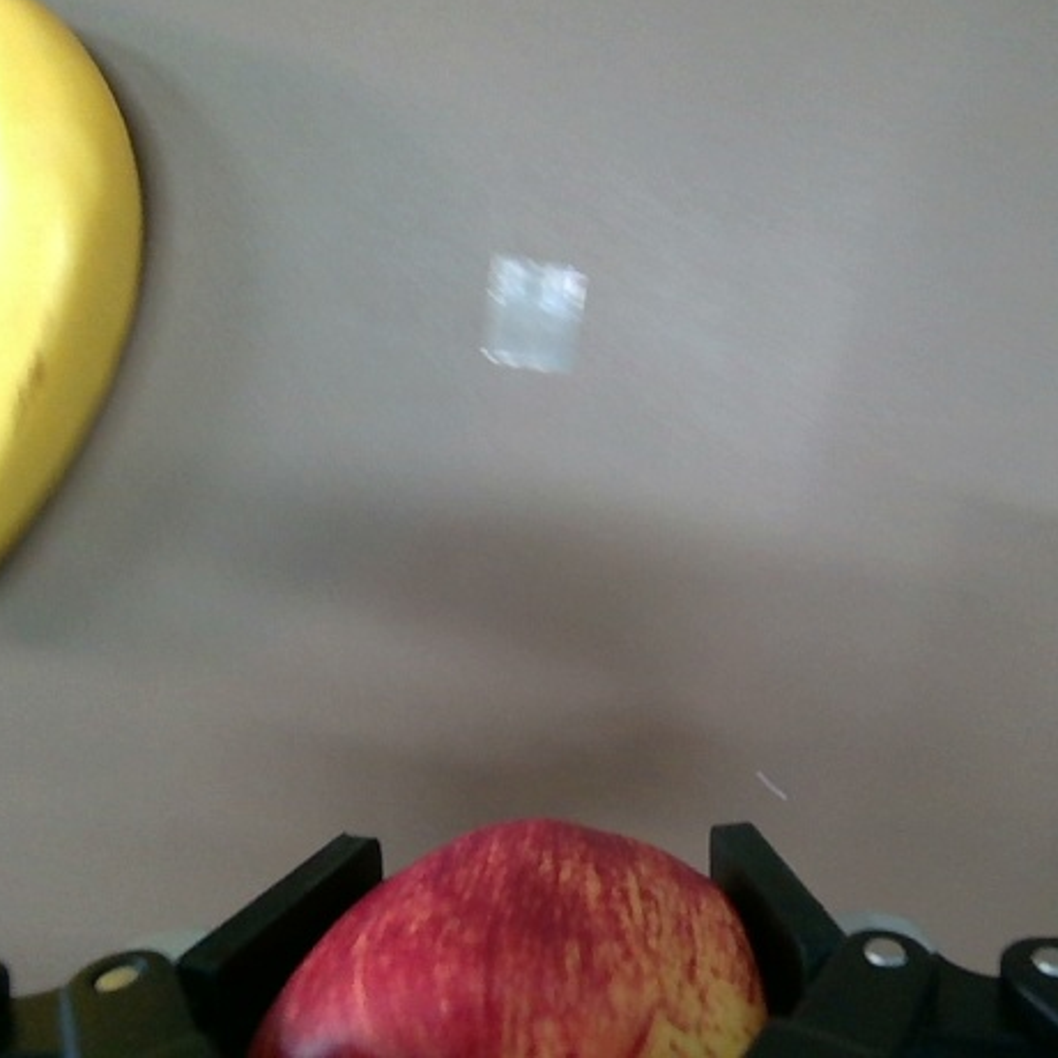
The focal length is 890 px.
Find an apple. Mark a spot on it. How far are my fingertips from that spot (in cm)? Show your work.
Where the fingertips would meet: pixel (549, 853), depth ≈ 16.4 cm
Apple: pixel (534, 937), depth ≈ 9.8 cm
Ahead = object depth − fingertip depth = 9.8 − 16.4 = -6.6 cm
Right of the fingertips ≈ 0.3 cm
Down from the fingertips ≈ -1.6 cm
Total distance = √(ahead² + right² + down²) = √((-6.6)² + 0.3² + (-1.6)²) = 6.8 cm
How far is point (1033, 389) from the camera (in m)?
0.26
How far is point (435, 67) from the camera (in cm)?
25.3
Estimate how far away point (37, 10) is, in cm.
23.2
